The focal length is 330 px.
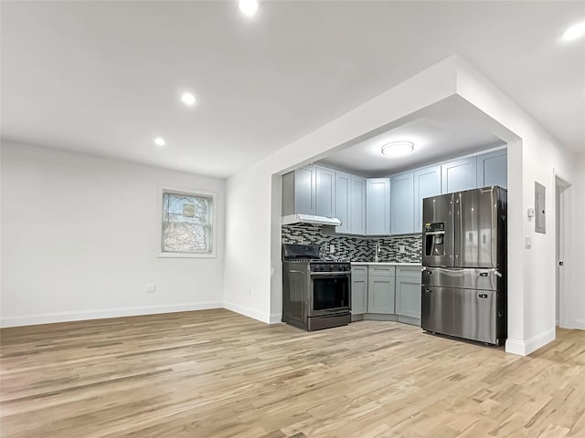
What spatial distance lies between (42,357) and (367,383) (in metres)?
3.00

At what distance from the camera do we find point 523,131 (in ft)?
11.0

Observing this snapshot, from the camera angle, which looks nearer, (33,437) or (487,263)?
(33,437)

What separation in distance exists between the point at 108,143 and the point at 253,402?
160 inches

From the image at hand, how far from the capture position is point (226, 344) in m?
3.57

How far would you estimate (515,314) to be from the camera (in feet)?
10.7

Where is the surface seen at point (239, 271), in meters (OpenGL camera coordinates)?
(-0.91, -0.91, -5.68)

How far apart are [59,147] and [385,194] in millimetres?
5085

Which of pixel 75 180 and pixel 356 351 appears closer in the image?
pixel 356 351

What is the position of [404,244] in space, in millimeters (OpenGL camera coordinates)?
(1934, -434, -5660)

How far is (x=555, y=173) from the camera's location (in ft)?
13.4

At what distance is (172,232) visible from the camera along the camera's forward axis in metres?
5.90

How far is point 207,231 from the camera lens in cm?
627

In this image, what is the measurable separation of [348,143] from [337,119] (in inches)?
12.4

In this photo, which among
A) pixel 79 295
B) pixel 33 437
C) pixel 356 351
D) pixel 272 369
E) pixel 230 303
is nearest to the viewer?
pixel 33 437

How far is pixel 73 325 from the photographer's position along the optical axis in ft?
14.8

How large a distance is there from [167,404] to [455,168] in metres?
4.45

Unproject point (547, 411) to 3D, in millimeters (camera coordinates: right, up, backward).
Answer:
(1617, -1222, -2082)

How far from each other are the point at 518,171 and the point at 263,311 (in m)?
3.64

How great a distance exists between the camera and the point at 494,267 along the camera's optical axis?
3.57m

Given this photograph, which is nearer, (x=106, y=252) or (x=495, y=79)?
(x=495, y=79)

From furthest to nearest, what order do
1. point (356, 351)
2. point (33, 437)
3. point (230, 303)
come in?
point (230, 303)
point (356, 351)
point (33, 437)

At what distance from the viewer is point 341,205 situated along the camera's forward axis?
5.37m
